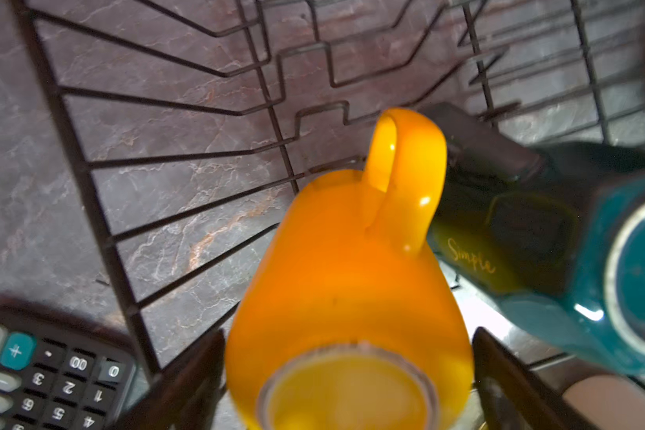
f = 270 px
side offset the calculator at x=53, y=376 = Left 21.2 centimetres.
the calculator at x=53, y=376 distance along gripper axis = 5.6 centimetres.
